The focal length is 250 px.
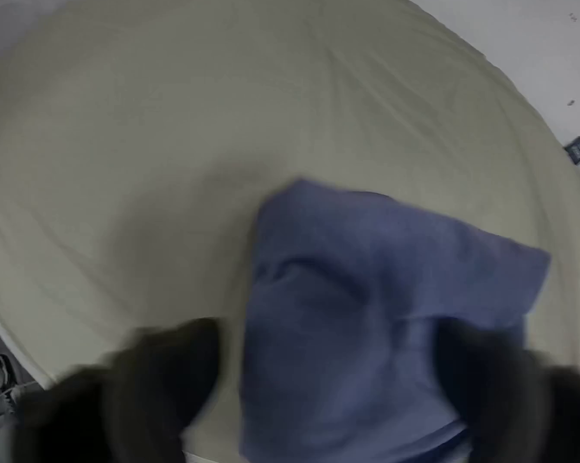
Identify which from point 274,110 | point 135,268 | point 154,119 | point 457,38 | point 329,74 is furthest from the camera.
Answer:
point 457,38

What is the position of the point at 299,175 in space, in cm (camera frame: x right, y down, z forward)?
(0.6, -3.7, 16.0)

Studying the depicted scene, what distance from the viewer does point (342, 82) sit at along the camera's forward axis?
0.200m

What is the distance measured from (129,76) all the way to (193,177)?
114 millimetres

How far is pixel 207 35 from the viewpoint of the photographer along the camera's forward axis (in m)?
0.175

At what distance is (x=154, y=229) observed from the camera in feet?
0.418

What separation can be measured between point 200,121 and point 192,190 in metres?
0.053

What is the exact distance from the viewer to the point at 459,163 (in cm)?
21.6

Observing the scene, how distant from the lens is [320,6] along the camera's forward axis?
244 mm

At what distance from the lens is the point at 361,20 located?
262 millimetres

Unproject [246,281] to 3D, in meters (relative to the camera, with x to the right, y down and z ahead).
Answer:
(-0.024, 0.028, 0.134)

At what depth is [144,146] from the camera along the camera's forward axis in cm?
13.7

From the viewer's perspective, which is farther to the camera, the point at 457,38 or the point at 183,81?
the point at 457,38

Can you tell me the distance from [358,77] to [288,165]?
14.1 centimetres

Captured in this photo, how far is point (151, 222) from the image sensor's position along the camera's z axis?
0.128 metres

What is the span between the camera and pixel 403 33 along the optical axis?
0.291 metres

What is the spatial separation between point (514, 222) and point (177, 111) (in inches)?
14.93

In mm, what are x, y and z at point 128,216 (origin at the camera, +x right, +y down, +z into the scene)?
(-95, -6, 125)

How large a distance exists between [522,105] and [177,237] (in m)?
0.920

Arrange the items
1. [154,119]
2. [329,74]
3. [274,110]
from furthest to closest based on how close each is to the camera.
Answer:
[329,74], [274,110], [154,119]

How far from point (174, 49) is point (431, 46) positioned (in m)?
0.430

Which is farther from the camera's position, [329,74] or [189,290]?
[329,74]

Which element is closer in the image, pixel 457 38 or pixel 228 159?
pixel 228 159
